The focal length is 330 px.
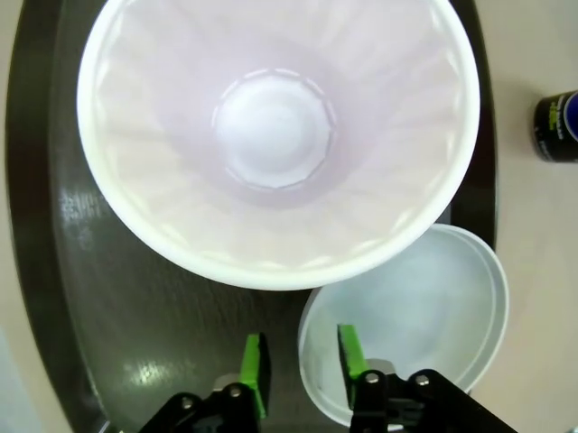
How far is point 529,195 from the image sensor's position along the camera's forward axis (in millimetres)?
209

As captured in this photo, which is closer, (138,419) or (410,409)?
(410,409)

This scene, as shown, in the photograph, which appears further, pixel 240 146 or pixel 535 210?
pixel 535 210

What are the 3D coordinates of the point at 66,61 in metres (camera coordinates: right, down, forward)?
(-0.132, -0.100, 0.153)

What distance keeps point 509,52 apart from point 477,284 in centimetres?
18.0

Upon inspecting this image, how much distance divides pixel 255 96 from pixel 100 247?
127mm

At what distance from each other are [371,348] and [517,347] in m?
0.177

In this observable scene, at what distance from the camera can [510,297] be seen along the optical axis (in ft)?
0.733

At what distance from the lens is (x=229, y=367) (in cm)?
20.2

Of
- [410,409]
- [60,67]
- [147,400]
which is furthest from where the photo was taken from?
[147,400]

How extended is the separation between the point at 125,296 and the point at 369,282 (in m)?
0.151

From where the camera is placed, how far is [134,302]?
0.186 meters

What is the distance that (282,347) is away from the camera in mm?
206

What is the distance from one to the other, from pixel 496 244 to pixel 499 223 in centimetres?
1.6

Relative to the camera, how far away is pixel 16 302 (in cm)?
17.0

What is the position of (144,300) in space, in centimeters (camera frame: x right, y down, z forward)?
(-8.5, 4.8, 18.7)

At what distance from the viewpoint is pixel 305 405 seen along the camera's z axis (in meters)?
0.219

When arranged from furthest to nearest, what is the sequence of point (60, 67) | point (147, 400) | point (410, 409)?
point (147, 400), point (60, 67), point (410, 409)

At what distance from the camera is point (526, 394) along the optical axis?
0.271 metres

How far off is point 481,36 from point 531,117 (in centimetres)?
7.7

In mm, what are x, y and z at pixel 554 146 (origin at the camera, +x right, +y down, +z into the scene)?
(214, -60, 187)

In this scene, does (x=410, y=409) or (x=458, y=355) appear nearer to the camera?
(x=410, y=409)

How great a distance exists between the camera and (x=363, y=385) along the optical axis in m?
0.091
